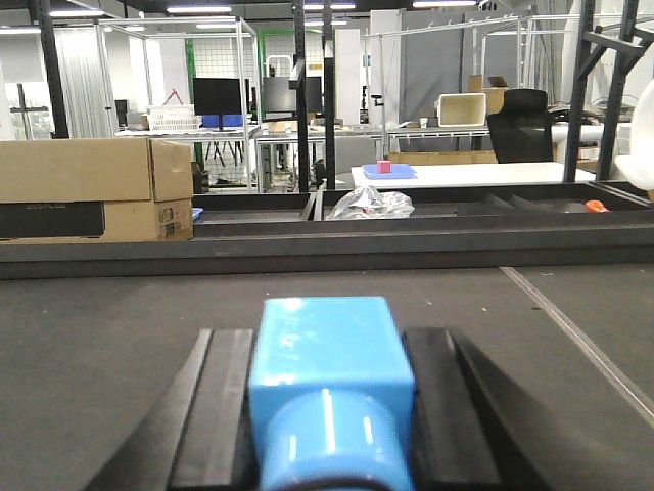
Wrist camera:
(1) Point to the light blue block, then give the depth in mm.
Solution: (327, 353), 90mm
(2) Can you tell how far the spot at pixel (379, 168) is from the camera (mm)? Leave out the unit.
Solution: 2380
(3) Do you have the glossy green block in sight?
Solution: No
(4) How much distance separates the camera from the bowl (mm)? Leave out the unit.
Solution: Not in frame
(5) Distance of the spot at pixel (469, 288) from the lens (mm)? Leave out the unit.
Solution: 944
